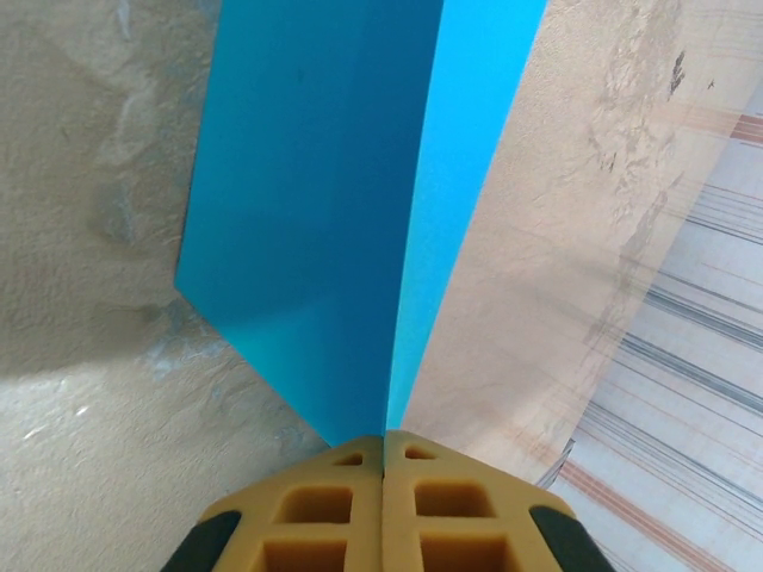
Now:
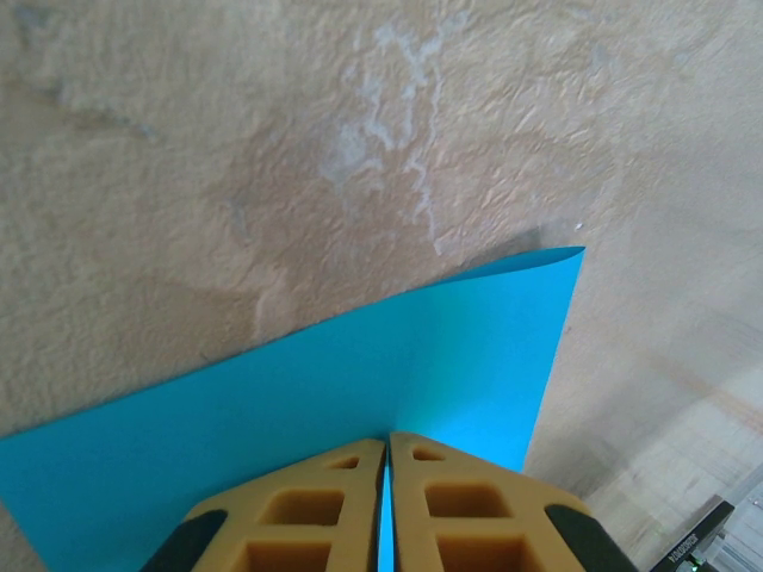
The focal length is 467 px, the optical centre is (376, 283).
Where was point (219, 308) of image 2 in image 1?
[90, 89]
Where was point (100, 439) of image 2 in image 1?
out of view
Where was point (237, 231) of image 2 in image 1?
[120, 24]
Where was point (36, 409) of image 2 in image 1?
out of view
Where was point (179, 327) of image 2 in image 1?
[48, 90]
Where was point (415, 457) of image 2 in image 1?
on the gripper
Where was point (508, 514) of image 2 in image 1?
on the gripper
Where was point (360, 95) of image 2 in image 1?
out of view
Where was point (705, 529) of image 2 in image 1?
hidden
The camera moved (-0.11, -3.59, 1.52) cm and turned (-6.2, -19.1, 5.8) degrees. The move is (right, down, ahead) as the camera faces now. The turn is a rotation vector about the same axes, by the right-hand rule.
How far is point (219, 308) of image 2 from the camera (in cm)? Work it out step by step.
Same point in image 1: (90, 89)
Lens distortion: small
Without the rotation = (90, 89) rotated by (6.2, 19.1, -5.8) degrees = (248, 79)
Parallax in y = 79 − 308 = -229 px
Pixels from centre = 79 − 283 = -204 px
Depth = (focal length × move down − pixels from centre × move ahead) / parallax = (467 × (-3.59) − (-204) × 1.52) / (-229) = (-1676.53 − (-310.08)) / (-229) = -1366.45 / (-229) = 6.0 cm
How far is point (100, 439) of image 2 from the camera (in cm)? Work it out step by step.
Same point in image 1: out of view, so can't triangulate
Estimated depth ≈ 5.7 cm
